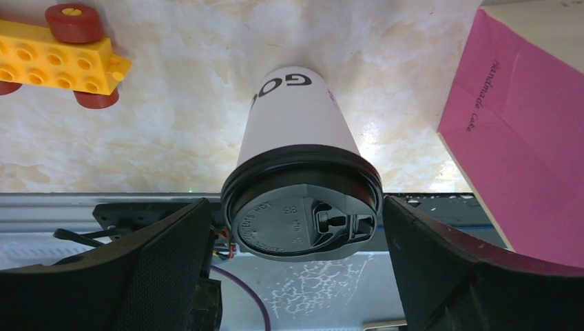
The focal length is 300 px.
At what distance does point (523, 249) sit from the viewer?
0.581 feet

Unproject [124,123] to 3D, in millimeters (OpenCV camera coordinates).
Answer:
(-146, -35, 250)

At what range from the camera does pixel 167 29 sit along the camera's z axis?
0.647 ft

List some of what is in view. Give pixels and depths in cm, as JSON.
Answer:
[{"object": "black plastic lid", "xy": [301, 219], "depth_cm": 15.8}]

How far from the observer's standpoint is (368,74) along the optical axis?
0.228 m

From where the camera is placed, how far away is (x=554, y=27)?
0.165m

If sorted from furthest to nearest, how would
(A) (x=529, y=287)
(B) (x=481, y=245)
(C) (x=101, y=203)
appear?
(C) (x=101, y=203), (B) (x=481, y=245), (A) (x=529, y=287)

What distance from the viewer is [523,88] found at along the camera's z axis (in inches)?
6.60

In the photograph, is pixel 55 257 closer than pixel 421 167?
No

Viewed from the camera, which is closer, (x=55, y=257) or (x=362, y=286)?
(x=55, y=257)

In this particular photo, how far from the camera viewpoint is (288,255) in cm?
18.1

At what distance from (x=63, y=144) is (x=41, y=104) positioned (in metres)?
0.043

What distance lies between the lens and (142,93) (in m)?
0.231

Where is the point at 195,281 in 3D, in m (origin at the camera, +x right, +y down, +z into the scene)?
(-0.043, 0.049, 0.126)

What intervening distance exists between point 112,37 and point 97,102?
4.5 cm

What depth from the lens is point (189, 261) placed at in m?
0.116

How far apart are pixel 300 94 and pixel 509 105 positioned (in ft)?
0.425

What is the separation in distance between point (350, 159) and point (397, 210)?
31mm
